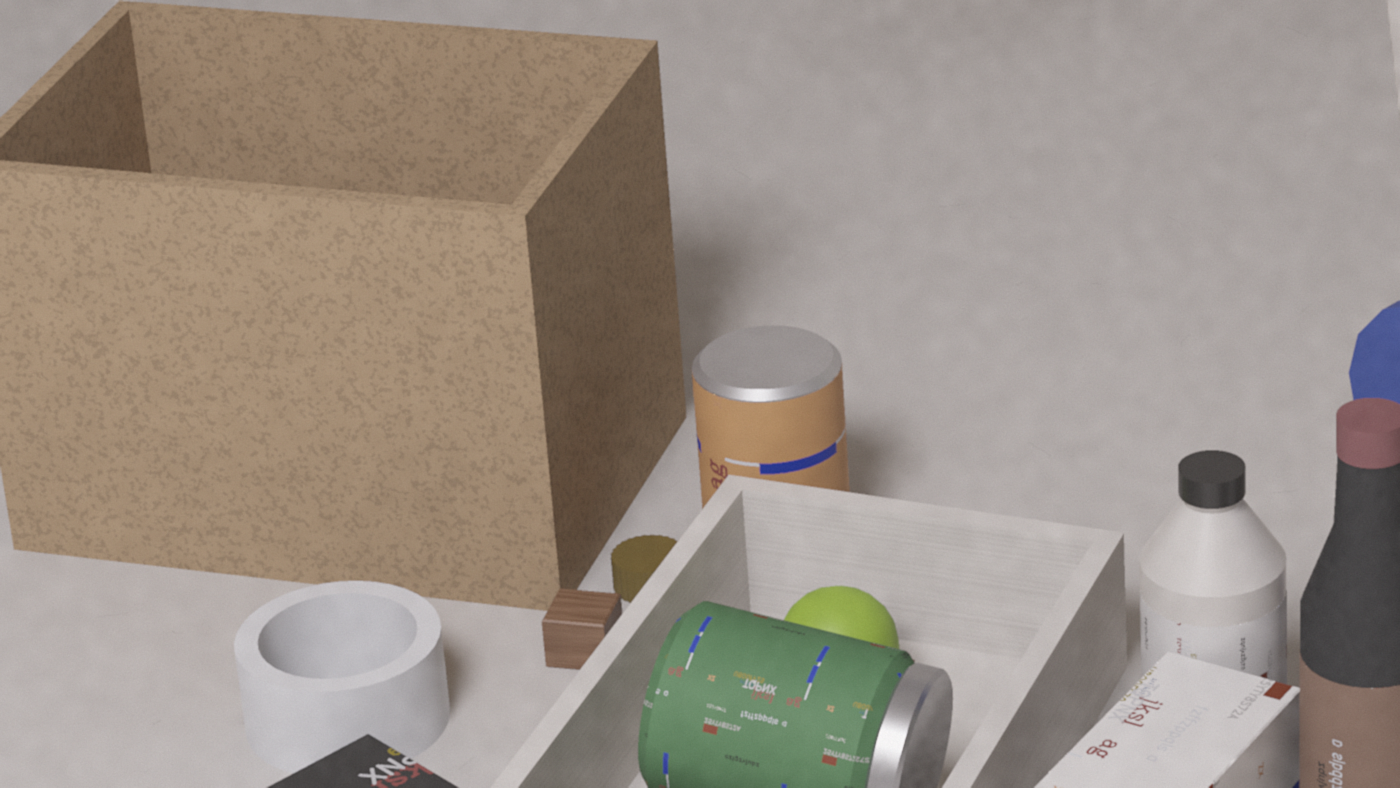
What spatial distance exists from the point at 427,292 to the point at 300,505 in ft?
0.497

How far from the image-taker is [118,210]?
7.126 ft

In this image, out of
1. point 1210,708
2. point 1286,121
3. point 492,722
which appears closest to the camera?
point 1210,708

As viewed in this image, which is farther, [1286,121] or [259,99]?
[1286,121]

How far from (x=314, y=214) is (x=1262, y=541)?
0.485 metres

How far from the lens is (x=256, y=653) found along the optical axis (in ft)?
6.896

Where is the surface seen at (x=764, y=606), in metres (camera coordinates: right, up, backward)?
(0.032, -0.104, -2.181)

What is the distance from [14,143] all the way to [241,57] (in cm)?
15.6

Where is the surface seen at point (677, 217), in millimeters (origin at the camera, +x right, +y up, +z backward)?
(-13, 102, -2579)

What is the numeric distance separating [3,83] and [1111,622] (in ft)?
3.271

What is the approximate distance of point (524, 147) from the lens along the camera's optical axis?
2.309 m

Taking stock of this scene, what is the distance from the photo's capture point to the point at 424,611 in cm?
212.5

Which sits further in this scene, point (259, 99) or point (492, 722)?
point (259, 99)

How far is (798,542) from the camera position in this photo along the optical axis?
2.155 metres

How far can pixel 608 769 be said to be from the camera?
203.7 centimetres

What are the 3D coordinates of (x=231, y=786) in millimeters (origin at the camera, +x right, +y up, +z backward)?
(-220, -184, -2091)

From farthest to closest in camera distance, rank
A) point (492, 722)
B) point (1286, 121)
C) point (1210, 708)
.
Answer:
1. point (1286, 121)
2. point (492, 722)
3. point (1210, 708)

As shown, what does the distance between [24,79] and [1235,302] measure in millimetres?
818

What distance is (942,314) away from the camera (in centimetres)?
245.4

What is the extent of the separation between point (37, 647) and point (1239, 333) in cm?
67.1

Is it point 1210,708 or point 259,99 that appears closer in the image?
point 1210,708

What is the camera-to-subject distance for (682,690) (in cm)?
192.1

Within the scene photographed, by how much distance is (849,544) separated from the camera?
84.40 inches
